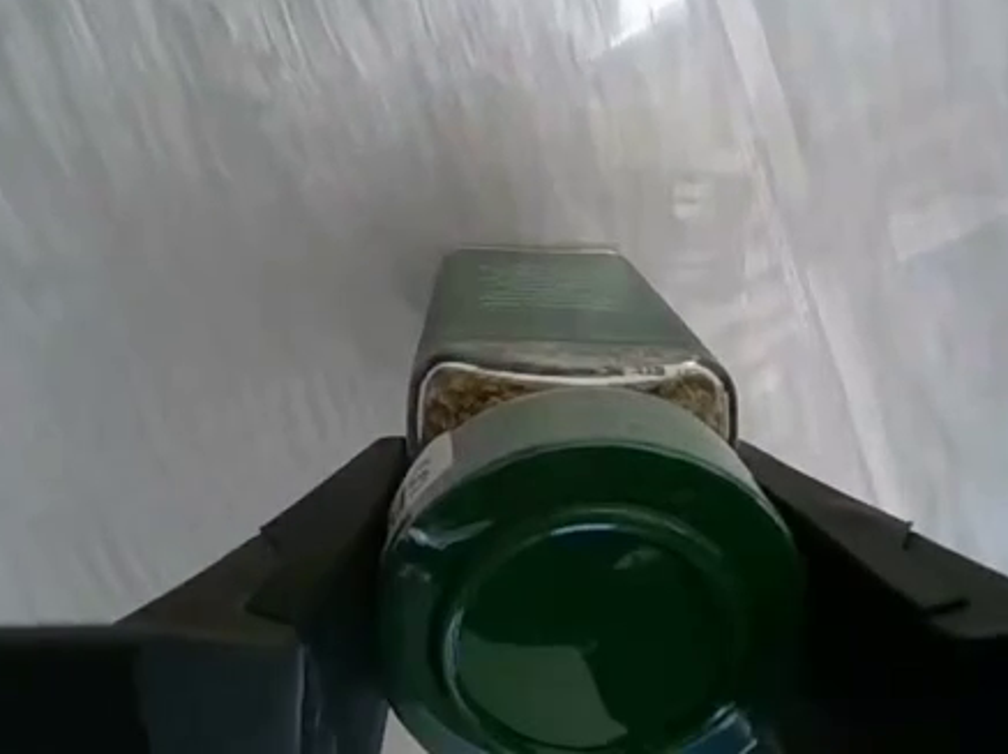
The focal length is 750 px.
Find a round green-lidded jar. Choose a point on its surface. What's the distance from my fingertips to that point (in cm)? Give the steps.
Where the fingertips would meet: pixel (565, 471), depth ≈ 10.9 cm
Round green-lidded jar: pixel (589, 602), depth ≈ 7.4 cm
Ahead = object depth - fingertip depth = 7.4 - 10.9 = -3.5 cm
Right of the fingertips ≈ -0.1 cm
Down from the fingertips ≈ 0.7 cm
Straight-line distance = √(ahead² + right² + down²) = √((-3.5)² + (-0.1)² + 0.7²) = 3.6 cm
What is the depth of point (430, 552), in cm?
7.3
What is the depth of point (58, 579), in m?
0.201
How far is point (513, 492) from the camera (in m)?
0.072
